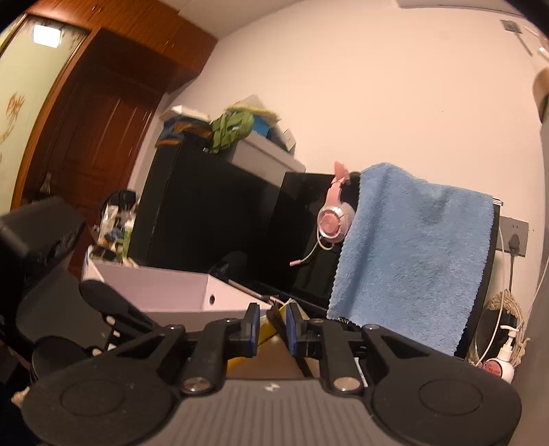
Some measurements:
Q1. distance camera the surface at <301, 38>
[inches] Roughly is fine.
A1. 42

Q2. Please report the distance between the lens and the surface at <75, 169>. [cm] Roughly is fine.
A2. 170

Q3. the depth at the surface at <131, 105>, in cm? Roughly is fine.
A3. 192

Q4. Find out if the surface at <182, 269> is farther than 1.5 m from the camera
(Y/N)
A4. N

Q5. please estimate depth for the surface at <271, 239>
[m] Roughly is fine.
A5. 0.75

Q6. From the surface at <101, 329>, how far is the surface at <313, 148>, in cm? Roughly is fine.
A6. 91

